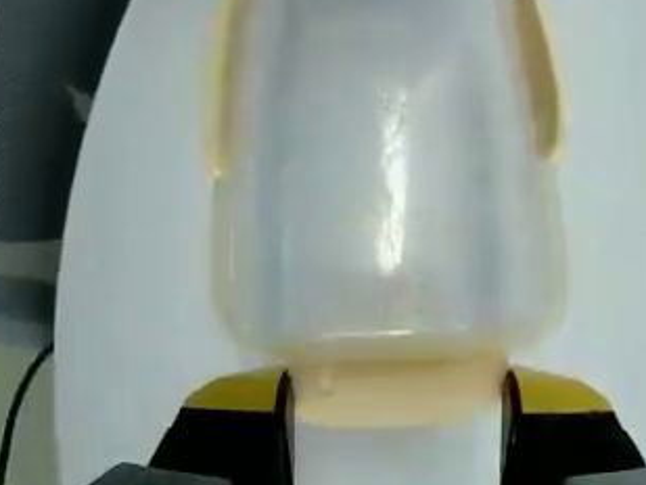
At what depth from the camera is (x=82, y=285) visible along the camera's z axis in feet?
0.734

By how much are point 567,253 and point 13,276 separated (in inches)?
12.56

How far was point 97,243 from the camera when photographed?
0.225m

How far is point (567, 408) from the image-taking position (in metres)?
0.083

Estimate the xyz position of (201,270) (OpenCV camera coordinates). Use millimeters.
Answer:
(-60, 15, 216)

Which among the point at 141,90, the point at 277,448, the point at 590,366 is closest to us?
the point at 277,448

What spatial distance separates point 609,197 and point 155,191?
0.239 meters

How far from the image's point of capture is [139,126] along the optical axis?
0.231 m

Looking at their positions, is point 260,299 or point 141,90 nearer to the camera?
point 260,299

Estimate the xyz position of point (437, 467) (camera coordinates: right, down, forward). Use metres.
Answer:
(0.051, 0.111, 0.191)

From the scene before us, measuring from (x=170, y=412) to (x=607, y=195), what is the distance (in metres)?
0.253

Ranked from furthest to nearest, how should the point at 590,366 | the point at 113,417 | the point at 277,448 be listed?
the point at 113,417
the point at 590,366
the point at 277,448

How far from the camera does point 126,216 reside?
0.225 metres

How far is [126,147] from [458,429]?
0.227 meters

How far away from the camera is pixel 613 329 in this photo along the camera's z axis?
7.39 inches

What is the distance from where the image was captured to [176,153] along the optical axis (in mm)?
226

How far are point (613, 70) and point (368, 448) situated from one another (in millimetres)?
246

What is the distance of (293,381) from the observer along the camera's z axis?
0.403 feet

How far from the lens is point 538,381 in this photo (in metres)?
0.099

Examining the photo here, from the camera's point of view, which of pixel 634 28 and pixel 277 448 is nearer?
pixel 277 448

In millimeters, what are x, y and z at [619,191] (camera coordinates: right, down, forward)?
(155, -23, 195)

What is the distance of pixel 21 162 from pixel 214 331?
7.00 inches

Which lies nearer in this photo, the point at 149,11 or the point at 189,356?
the point at 189,356
